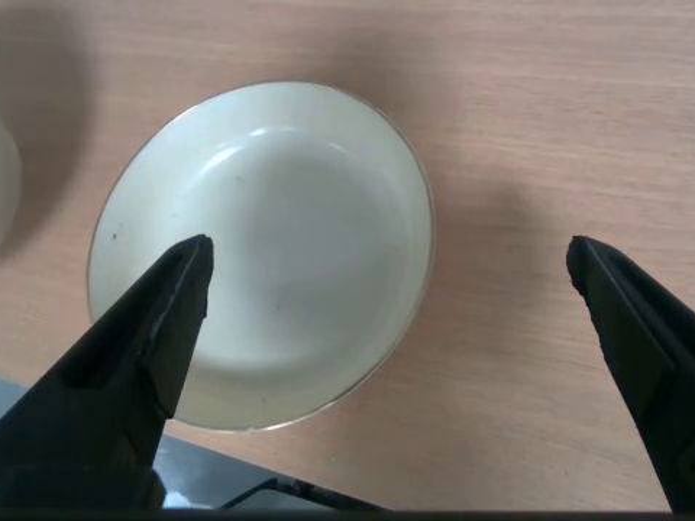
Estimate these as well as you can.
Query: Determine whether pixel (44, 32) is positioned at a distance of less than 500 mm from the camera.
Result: Yes.
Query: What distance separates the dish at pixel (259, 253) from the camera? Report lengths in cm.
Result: About 23.6 cm from the camera.
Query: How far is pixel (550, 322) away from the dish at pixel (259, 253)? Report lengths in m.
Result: Just about 0.138 m.
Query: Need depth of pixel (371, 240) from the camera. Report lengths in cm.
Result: Looks like 22.6 cm.
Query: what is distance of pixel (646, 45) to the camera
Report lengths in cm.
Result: I'd estimate 23.4 cm.
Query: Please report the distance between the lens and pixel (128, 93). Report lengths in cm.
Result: Roughly 30.5 cm from the viewpoint.
